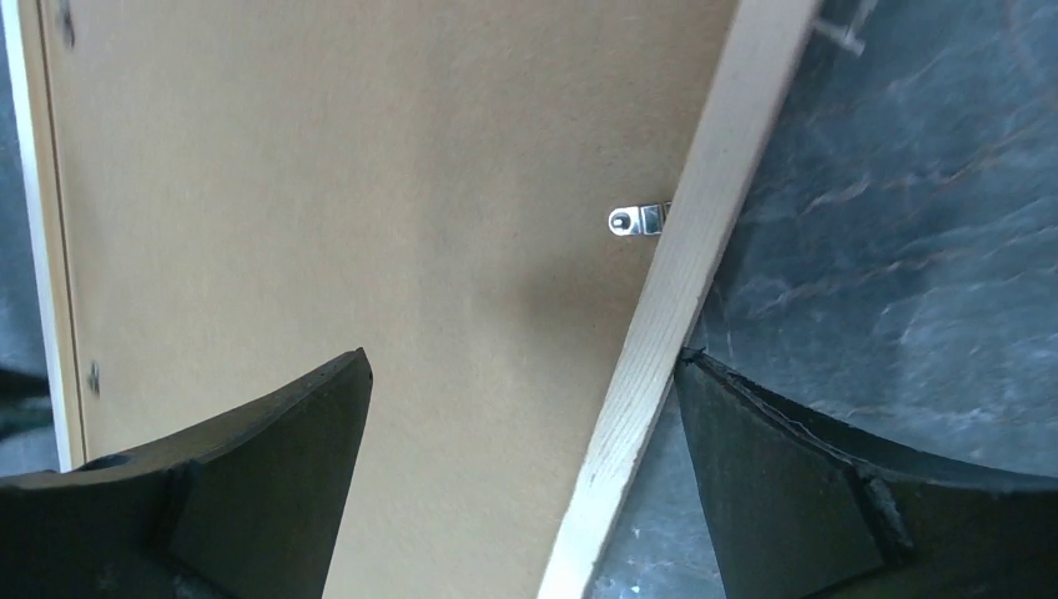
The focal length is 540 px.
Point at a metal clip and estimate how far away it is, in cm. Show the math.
Pixel: (636, 219)
Edges: (609, 224), (666, 218)
Apparent span = sqrt((666 - 609)^2 + (224 - 218)^2) = 57 px
Physical span: about 1.7 cm
Distance from the camera = focal length * physical span / apparent span = 540 * 1.7 / 57 = 16.1 cm
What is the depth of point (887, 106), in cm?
12.8
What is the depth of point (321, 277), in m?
0.227
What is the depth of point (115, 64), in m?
0.261
